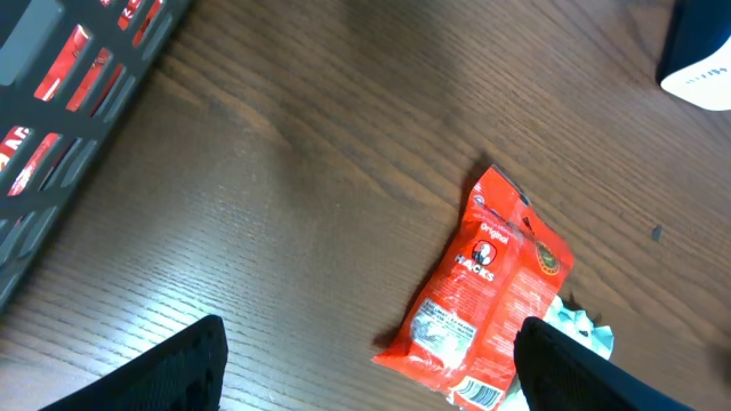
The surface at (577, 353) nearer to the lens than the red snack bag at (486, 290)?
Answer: yep
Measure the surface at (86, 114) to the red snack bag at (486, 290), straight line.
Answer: Approximately 247mm.
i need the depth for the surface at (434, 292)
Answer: Around 260mm.
